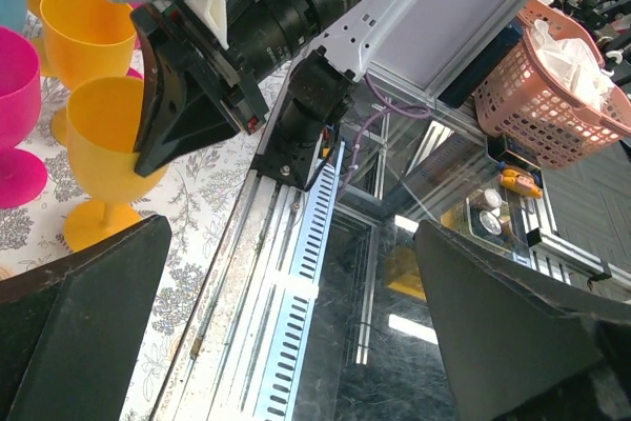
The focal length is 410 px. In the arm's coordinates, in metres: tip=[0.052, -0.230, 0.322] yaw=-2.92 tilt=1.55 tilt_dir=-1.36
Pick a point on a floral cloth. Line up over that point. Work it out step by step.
Floral cloth: at (3, 244)
Spot straight below the gripper: (154, 389)
Gap right in the picture ~ -0.166 m
Gap up in the picture ~ 0.112 m
Picture right, in the arm's axes = (cos(yaw), sin(yaw)) = (cos(-2.92), sin(-2.92)) = (-0.976, -0.220)
Picture up, in the arm's axes = (-sin(yaw), cos(yaw)) = (0.220, -0.976)
Move = gap right * picture right + gap up * picture up = -0.166 * (-0.976, -0.220) + 0.112 * (0.220, -0.976) = (0.187, -0.073) m
Target = tip + move = (0.052, -0.230) + (0.187, -0.073) = (0.239, -0.303) m
Distance to move = sqrt(0.187**2 + (-0.073)**2) = 0.201 m
Lined up to begin with (within 0.02 m)? 0.201 >= 0.02, so no
